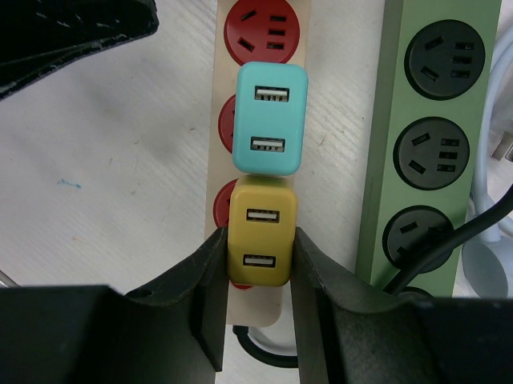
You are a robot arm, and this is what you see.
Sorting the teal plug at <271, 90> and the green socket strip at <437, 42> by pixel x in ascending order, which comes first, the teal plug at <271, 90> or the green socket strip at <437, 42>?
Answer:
the teal plug
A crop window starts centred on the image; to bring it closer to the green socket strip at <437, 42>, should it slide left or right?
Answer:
right
